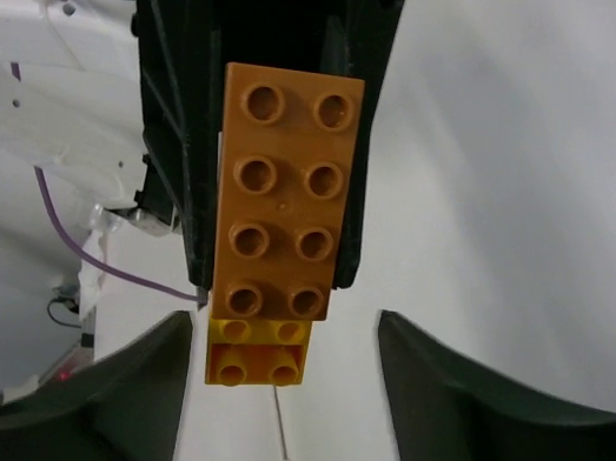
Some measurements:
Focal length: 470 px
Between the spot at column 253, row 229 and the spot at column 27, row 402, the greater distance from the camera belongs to the spot at column 253, row 229.
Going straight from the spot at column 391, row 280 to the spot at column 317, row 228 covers 31.6 cm.
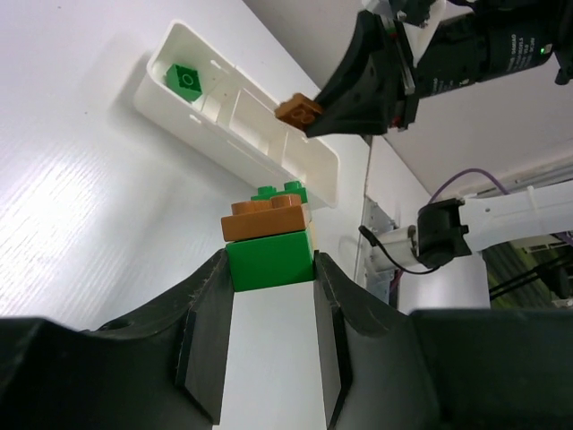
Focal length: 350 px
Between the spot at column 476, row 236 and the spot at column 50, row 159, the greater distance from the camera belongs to the spot at column 476, row 236.
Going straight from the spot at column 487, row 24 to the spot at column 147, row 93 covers 30.1 cm.
